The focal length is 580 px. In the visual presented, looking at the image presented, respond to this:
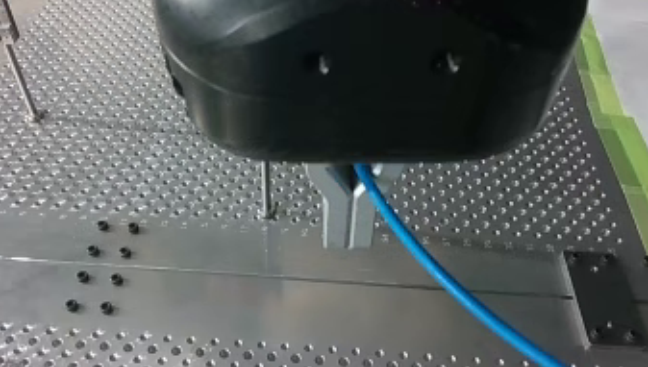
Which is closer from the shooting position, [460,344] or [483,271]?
[460,344]

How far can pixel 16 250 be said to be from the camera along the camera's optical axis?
54.0cm

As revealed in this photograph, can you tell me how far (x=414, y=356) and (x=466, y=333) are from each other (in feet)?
0.172

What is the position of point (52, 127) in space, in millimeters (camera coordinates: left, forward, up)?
(309, 660, 64)

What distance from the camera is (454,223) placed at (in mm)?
584

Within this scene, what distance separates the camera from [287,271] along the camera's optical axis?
1.752 ft

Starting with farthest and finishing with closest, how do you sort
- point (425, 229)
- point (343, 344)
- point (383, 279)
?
point (425, 229) > point (383, 279) > point (343, 344)

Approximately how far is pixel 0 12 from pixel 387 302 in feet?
1.522

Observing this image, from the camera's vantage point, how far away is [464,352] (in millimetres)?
486

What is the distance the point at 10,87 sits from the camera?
70.3cm

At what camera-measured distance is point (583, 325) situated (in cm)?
51.6

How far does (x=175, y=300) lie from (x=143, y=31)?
1.453 feet

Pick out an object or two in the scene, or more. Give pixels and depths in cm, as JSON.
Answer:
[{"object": "thin post", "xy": [266, 191], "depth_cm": 57.8}]

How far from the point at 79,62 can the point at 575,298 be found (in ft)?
2.079

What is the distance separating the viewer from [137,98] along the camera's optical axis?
0.700 metres

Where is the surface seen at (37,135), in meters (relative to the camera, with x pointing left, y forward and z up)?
(0.322, 0.650, 0.054)

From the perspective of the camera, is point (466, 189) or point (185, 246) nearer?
point (185, 246)

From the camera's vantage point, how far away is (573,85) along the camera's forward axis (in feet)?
2.494
